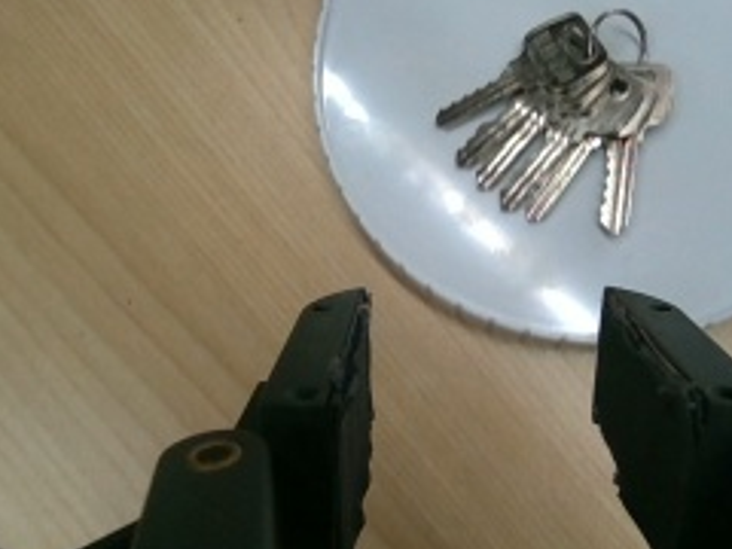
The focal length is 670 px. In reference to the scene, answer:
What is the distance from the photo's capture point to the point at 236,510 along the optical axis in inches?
2.41

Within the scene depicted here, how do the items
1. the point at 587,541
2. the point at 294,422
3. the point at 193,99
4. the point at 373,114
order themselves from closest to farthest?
the point at 294,422 → the point at 587,541 → the point at 373,114 → the point at 193,99

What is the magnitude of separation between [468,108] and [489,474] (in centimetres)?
10.9

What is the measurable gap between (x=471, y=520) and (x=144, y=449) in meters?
0.101

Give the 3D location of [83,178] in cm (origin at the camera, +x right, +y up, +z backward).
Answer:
(-9.2, 3.1, -22.9)

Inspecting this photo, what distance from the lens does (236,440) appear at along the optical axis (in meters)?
0.073

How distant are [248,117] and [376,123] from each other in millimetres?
45

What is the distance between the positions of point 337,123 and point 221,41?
5.6 centimetres

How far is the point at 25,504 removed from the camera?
0.210 metres

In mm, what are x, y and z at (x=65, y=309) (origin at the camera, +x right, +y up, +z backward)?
(-95, -12, -221)

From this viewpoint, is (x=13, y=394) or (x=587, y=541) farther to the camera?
(x=13, y=394)

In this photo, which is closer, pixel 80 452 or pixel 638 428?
pixel 638 428

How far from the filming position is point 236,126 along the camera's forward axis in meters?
0.223

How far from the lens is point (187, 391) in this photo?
20.8cm

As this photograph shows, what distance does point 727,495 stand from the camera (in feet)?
0.225

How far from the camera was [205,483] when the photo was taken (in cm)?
6.6

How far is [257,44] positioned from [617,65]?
11.6 centimetres

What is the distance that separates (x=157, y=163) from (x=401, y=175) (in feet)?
0.271

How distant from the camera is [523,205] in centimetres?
19.2

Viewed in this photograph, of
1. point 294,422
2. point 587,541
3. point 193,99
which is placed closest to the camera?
point 294,422

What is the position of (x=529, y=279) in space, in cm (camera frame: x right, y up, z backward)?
(4.7, -0.1, -18.7)

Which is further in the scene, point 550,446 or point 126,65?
point 126,65

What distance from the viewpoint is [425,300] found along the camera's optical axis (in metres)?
0.200
